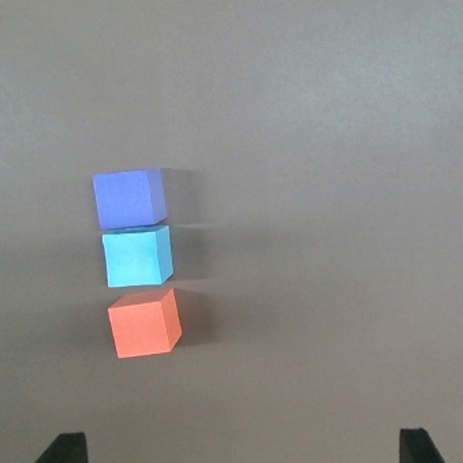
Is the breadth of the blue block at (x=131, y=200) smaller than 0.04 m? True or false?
false
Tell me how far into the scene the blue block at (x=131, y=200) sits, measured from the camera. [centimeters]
about 57.5 cm
